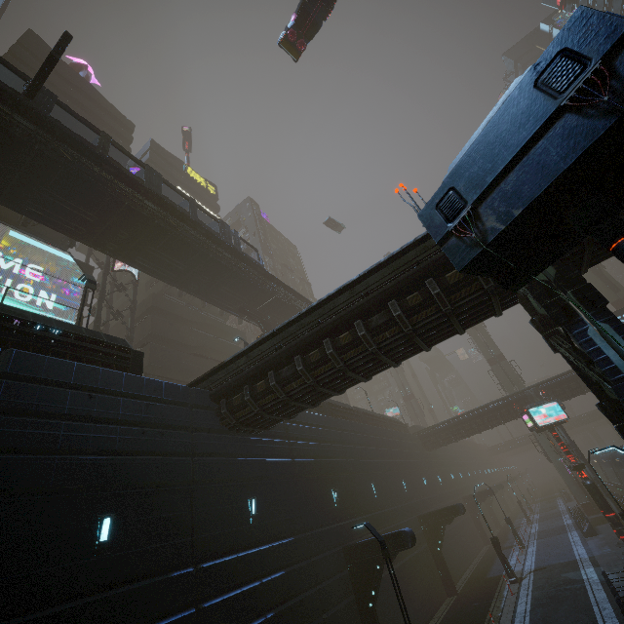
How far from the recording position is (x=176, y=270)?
2242cm

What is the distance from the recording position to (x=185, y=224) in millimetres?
20438

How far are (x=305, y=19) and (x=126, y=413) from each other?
24.8 meters

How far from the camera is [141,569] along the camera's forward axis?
8594mm

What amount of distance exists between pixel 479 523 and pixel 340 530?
98.8 ft

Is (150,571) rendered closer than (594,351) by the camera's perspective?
No

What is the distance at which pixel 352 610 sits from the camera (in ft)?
45.5

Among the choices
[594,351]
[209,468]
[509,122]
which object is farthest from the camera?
[209,468]

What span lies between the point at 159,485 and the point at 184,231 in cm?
1533

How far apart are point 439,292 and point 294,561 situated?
479 inches

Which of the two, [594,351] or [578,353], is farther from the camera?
[578,353]

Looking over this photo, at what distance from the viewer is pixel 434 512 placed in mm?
23969

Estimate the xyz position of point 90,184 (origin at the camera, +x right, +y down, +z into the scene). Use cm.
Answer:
(-1165, -668, 1639)

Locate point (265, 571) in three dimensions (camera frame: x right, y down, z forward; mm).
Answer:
(-1693, 9499, 11406)

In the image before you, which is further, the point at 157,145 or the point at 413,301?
the point at 157,145

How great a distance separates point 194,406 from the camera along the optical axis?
1270 cm

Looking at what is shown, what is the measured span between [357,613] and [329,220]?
45401 mm

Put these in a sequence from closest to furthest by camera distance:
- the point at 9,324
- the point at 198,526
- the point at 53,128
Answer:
the point at 9,324 → the point at 198,526 → the point at 53,128

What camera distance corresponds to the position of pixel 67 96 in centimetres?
3388

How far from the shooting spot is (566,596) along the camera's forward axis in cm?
1617

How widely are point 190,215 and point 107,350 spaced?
12.7m

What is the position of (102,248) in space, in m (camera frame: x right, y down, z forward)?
(-13.08, -3.99, 19.52)

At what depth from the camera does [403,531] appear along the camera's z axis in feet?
46.9
